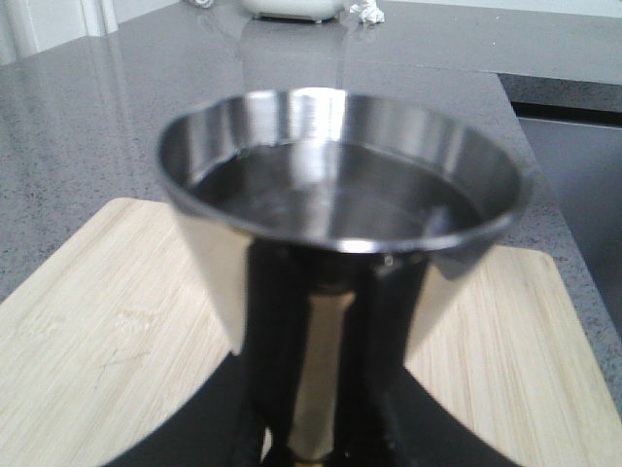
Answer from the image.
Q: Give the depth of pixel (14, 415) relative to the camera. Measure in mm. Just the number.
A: 182
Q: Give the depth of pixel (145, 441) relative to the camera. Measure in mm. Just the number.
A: 63
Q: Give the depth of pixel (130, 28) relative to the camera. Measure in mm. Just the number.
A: 802
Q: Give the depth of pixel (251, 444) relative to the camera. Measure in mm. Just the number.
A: 65
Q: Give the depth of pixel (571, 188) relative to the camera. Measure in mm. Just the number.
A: 718
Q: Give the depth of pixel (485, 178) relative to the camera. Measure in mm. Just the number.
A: 104
